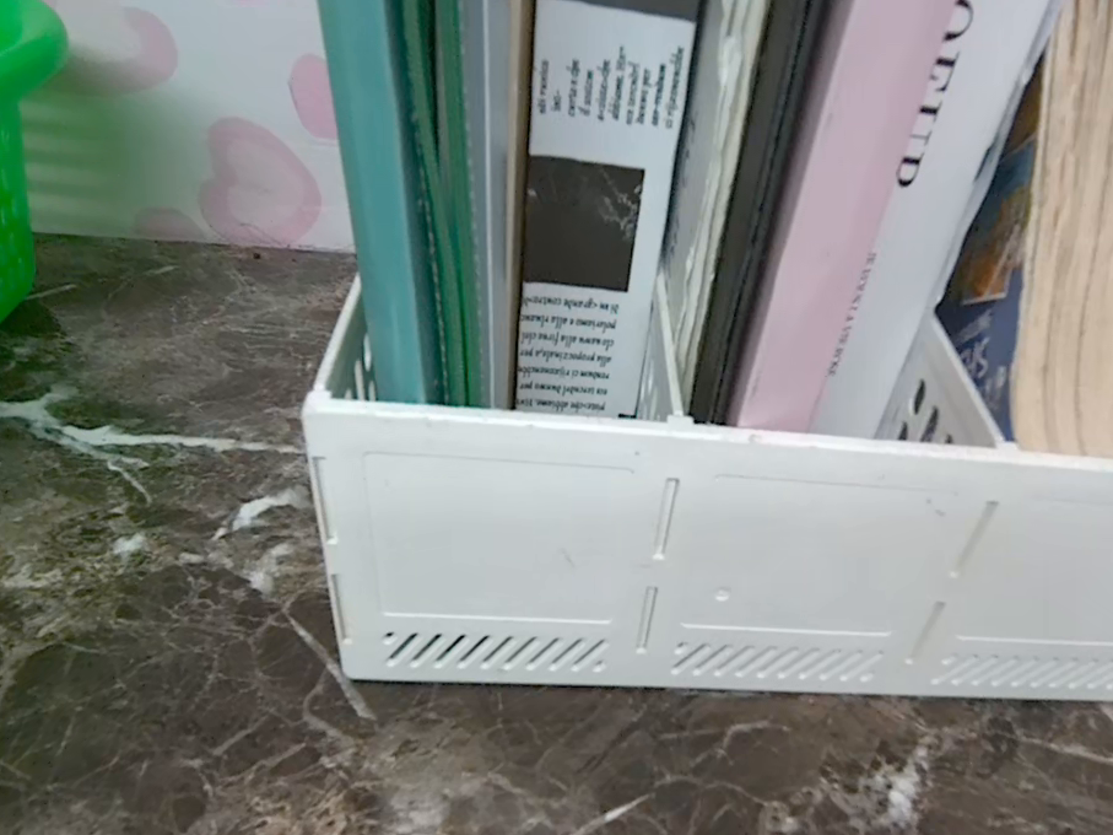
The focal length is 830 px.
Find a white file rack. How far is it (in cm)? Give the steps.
Pixel: (670, 553)
Edges: (925, 694), (940, 330)
Size in pixels = sqrt((940 - 925)^2 + (694 - 330)^2) = 364 px
Real size: about 10.1 cm
Depth = focal length * real size / size in pixels = 830 * 10.1 / 364 = 23.0 cm
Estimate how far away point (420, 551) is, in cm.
20.4
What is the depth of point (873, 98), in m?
0.15
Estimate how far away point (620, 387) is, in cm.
25.9
